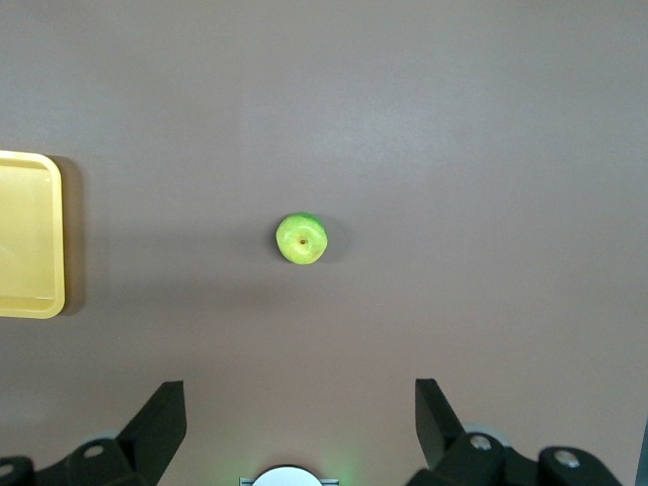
Fingers open to 3 cm. Is the apple too wide for them?

yes

Direction check: does moving the apple to the tray at 32,293 mean going left or right in the image?

left

